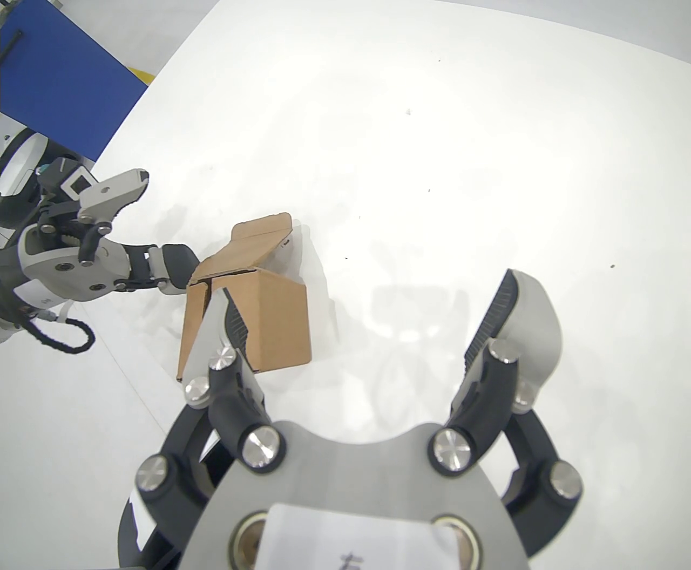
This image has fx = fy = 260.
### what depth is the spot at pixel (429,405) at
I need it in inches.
8.9 in

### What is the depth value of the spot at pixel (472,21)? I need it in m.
0.303 m

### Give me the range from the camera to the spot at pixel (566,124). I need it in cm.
24.9 cm

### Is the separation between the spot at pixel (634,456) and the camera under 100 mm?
no

